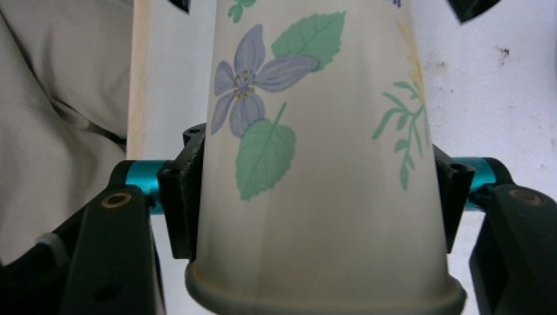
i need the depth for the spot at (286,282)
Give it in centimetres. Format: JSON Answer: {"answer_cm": 6.1}
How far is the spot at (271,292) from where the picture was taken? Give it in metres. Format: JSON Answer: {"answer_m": 0.061}
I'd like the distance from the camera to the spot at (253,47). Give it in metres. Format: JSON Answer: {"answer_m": 0.074}
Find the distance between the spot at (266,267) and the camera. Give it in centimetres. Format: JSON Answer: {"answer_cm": 6.2}
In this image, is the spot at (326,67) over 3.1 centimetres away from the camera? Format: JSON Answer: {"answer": true}
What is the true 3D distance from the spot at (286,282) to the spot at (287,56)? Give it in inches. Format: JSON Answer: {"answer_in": 2.0}
